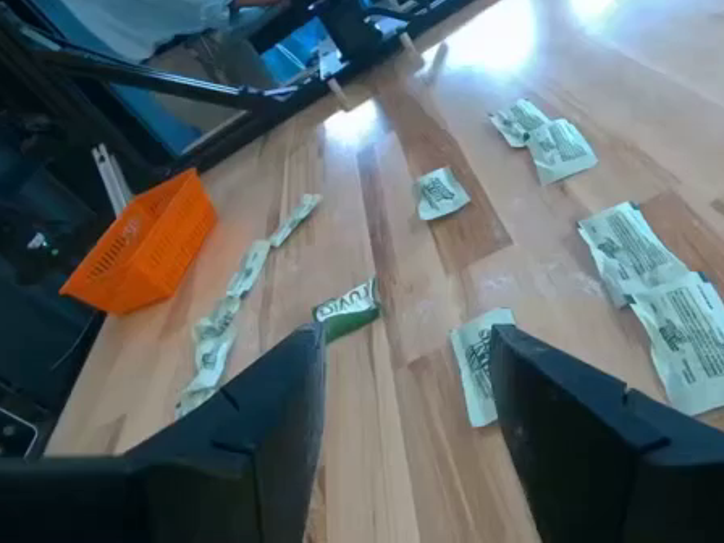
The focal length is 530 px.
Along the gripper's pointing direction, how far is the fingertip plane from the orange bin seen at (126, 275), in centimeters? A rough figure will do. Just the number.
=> 34
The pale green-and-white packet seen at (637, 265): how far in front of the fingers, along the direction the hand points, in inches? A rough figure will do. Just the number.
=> 5
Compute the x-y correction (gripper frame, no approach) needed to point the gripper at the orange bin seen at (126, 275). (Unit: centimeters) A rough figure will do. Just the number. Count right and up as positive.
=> (-23, -13)
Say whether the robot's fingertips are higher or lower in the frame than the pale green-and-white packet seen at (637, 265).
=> lower
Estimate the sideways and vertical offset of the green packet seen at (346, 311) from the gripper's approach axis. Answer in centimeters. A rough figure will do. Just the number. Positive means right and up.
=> (-2, -9)
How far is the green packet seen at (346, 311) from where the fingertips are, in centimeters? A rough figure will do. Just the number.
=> 22
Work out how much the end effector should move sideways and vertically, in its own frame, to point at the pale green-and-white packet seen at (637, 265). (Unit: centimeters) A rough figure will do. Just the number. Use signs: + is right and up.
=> (+12, -4)
